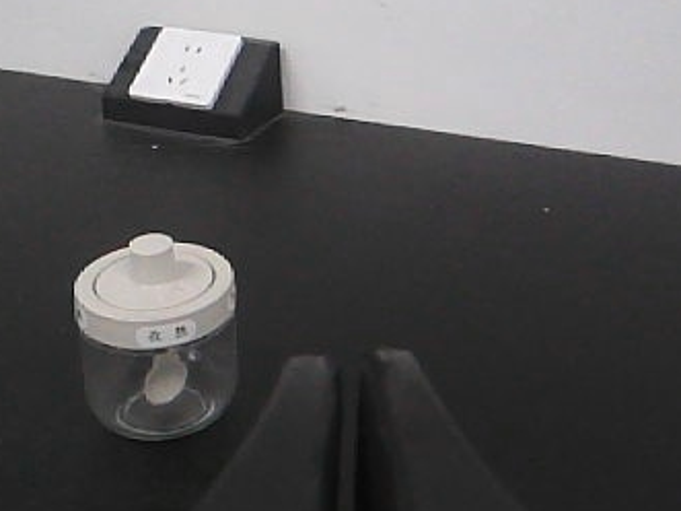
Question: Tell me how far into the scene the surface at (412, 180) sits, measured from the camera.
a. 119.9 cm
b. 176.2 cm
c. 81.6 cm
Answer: c

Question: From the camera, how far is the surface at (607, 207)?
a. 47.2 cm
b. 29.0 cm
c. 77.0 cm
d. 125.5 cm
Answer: c

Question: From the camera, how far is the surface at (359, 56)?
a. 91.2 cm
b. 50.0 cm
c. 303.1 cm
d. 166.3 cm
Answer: a

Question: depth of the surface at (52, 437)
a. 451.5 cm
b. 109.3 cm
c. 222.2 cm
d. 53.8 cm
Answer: d

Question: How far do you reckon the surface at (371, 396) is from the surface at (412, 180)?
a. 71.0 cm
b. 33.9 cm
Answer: a

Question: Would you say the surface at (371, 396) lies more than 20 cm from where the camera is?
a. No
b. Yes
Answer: a

